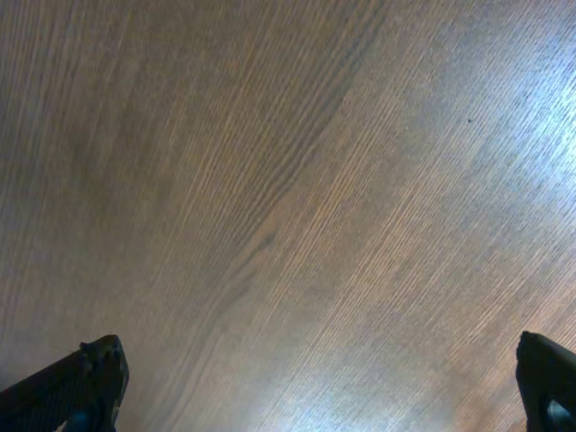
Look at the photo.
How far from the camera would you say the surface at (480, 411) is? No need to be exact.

Roughly 13 in.

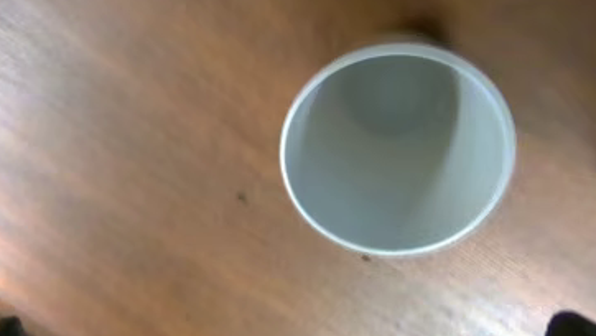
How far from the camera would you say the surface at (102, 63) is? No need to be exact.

Roughly 11 in.

